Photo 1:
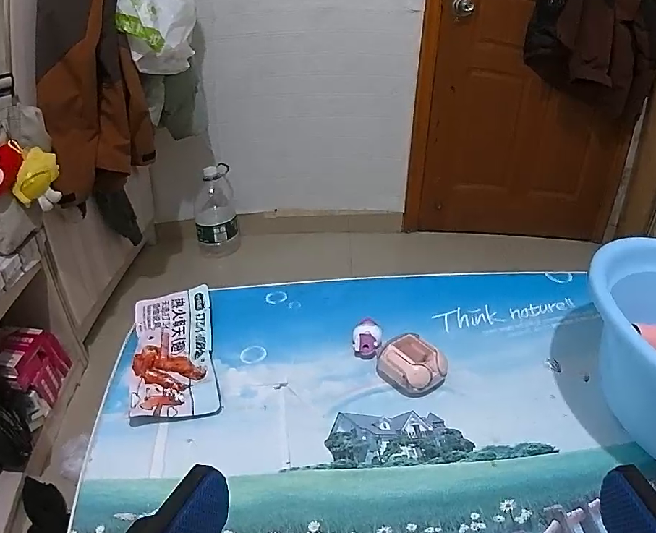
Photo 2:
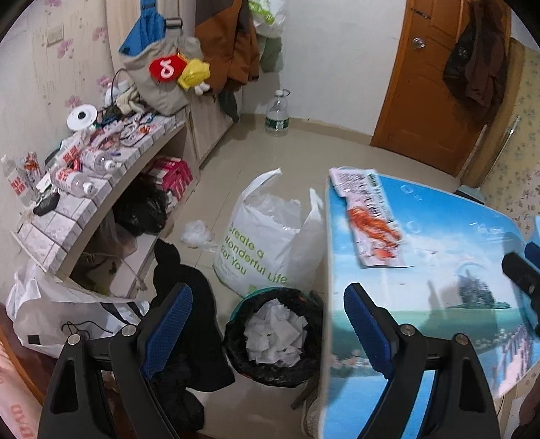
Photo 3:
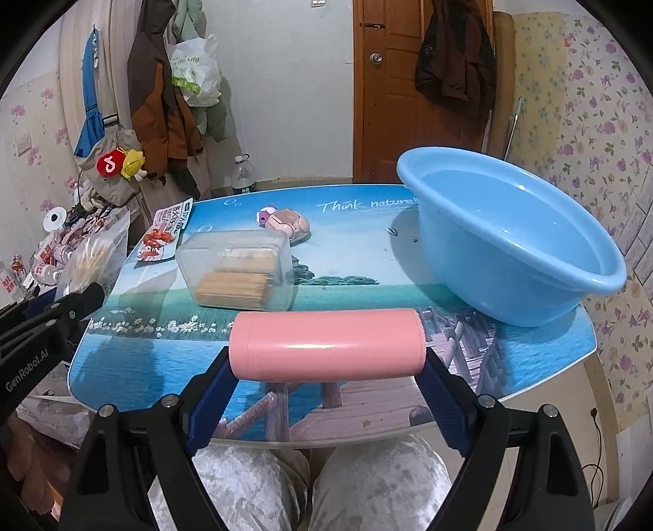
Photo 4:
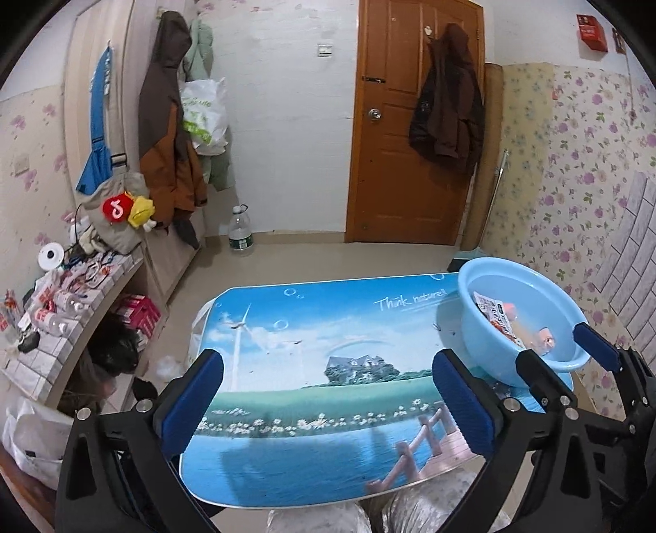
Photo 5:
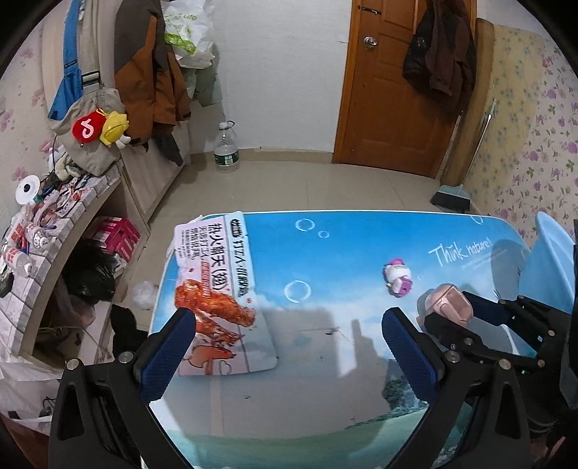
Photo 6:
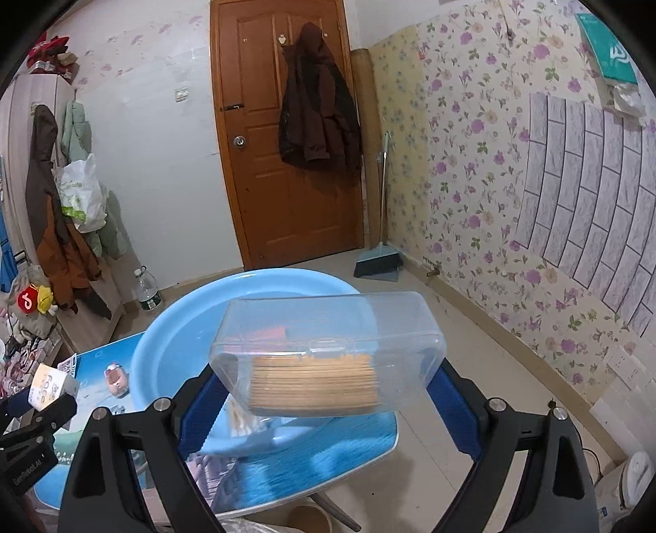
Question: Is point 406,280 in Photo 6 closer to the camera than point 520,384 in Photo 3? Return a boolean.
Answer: False

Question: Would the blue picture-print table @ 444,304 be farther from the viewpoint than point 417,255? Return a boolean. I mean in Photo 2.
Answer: False

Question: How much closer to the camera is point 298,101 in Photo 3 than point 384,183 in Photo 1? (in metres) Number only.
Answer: 0.47

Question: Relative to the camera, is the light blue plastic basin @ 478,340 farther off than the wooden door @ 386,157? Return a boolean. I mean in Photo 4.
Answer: False

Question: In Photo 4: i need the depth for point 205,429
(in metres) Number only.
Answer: 0.22

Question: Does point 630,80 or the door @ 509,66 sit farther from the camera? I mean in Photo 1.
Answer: door @ 509,66

